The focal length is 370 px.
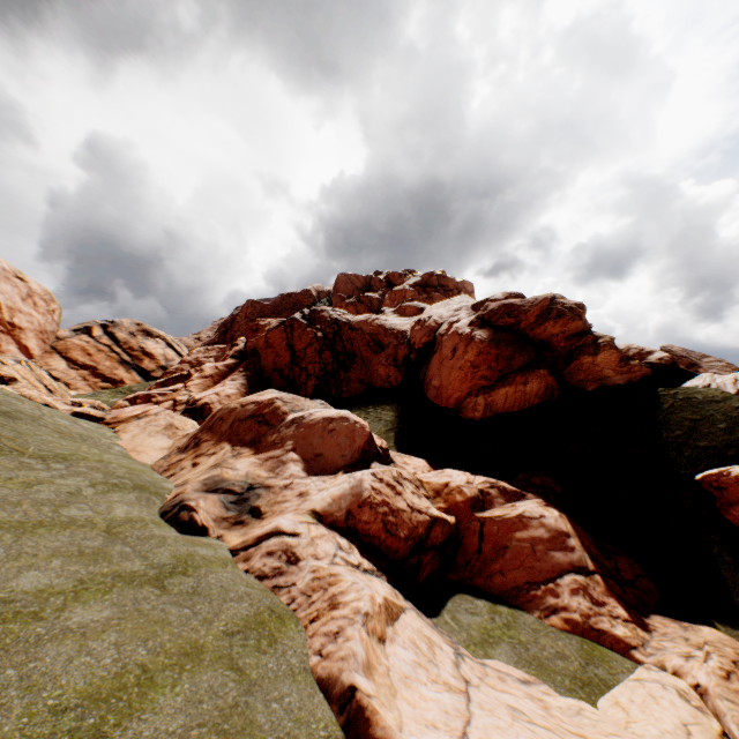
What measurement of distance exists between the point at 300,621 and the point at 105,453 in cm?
1461

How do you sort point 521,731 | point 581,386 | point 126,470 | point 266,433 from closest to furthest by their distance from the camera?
point 521,731 < point 126,470 < point 266,433 < point 581,386

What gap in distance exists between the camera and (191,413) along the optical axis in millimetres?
32531

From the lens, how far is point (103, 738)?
5.57 meters

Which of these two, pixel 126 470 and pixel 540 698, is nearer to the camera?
pixel 540 698

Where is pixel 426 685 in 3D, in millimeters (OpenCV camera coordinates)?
(1257, 6944, 8125)

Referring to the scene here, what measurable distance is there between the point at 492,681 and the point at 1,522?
545 inches

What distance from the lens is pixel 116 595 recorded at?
27.8 ft

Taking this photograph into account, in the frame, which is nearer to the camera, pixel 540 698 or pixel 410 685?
pixel 410 685

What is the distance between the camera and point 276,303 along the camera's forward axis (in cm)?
7931

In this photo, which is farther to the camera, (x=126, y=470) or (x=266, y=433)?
(x=266, y=433)

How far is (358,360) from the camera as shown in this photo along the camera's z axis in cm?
4162

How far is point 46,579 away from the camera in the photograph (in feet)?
27.4

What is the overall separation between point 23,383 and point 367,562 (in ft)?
114

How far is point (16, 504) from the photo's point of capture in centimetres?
1078

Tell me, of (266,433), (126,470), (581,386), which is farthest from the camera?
(581,386)

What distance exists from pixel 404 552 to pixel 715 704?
9.43 m

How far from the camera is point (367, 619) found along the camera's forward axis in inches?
350

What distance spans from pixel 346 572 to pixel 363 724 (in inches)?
163

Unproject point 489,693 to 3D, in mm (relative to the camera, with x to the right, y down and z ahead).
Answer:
(2916, 7903, 9016)

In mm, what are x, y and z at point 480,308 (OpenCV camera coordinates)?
(9527, -5183, 31594)

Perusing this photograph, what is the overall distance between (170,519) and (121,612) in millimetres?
5280

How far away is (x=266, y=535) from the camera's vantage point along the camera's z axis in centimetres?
1246
